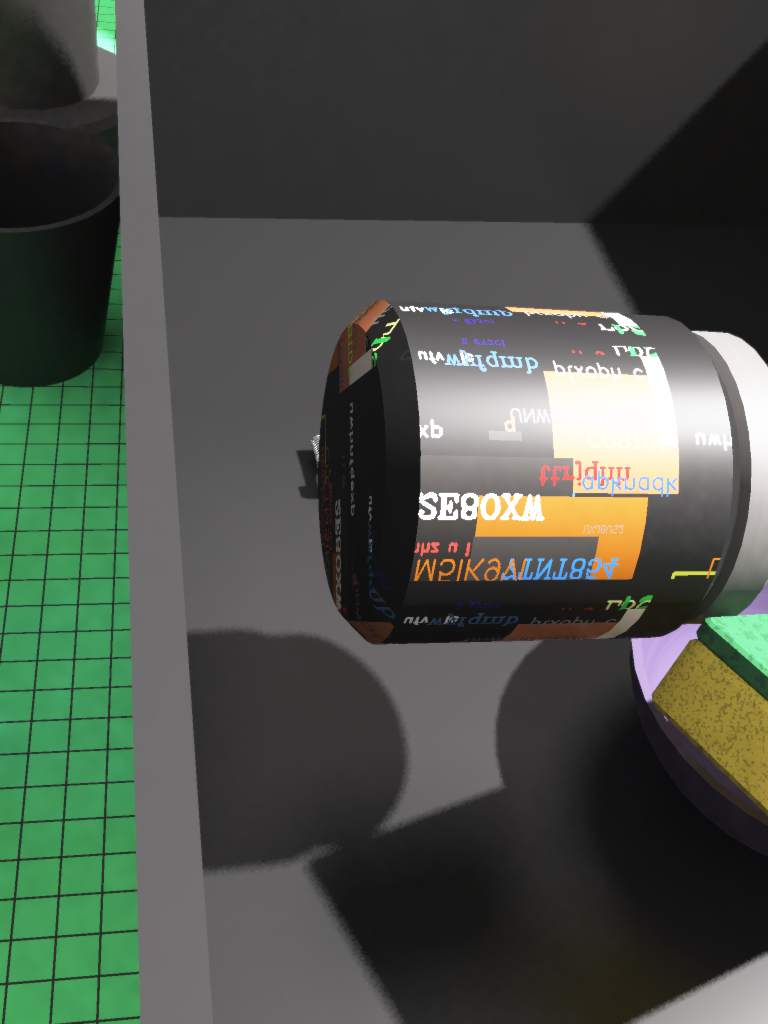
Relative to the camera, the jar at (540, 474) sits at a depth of 24.8cm.
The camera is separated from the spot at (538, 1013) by 32.2cm.
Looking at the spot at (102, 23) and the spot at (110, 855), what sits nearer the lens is the spot at (110, 855).
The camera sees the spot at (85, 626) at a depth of 40.2cm.
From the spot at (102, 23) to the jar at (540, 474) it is 63.6cm.
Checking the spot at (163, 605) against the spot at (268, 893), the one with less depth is the spot at (163, 605).
